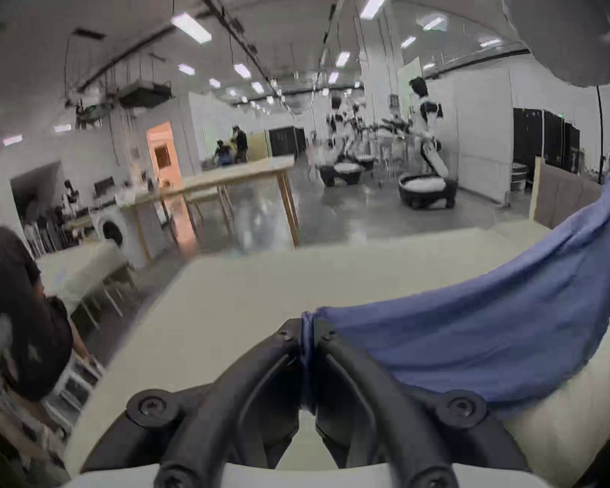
<question>I'd like the distance from the camera to the spot at 216,327. Answer in metres.</question>
<answer>approximately 0.62 meters</answer>
<question>The spot at 333,186 and the spot at 400,189: which is further from the camera?</question>
<answer>the spot at 333,186</answer>
<question>Depth to the spot at 236,256, please. Answer in metres.</question>
<answer>approximately 1.01 meters</answer>
<question>How far from the camera would you say the spot at 459,166 is? Answer in metres.</question>
<answer>approximately 2.55 meters</answer>
